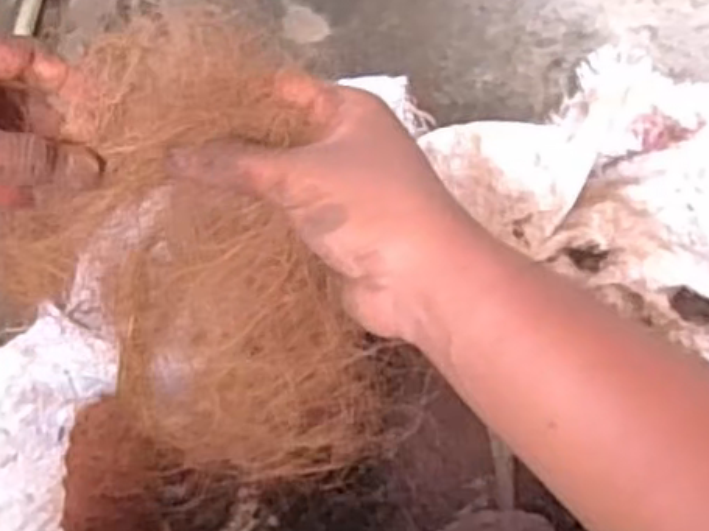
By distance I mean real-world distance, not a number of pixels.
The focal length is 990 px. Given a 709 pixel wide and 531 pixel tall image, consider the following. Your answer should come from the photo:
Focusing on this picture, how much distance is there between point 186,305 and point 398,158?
11.1 centimetres

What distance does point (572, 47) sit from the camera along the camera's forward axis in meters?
1.126

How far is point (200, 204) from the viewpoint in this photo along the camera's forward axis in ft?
1.396

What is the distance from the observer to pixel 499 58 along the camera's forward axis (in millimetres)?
1121

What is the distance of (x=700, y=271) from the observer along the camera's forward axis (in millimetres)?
949

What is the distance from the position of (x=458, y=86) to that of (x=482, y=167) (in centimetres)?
14.6

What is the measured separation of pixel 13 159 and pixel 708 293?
72.4 centimetres

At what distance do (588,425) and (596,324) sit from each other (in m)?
0.035

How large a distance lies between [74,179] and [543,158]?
2.074 ft

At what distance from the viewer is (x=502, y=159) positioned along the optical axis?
0.971 metres

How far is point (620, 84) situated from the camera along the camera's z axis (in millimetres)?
1039

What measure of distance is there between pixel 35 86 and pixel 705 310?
69.2 centimetres

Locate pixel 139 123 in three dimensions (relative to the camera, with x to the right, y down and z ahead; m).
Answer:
(-0.094, -0.062, 0.422)

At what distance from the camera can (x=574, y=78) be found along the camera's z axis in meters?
1.031

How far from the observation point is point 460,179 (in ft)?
3.098

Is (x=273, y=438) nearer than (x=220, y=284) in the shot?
No

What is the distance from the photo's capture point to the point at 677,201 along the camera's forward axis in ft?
3.289

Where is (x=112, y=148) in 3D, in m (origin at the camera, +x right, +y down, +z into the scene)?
(-0.105, -0.051, 0.421)

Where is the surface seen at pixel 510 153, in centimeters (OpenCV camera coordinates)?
(15.1, -11.1, 96.8)
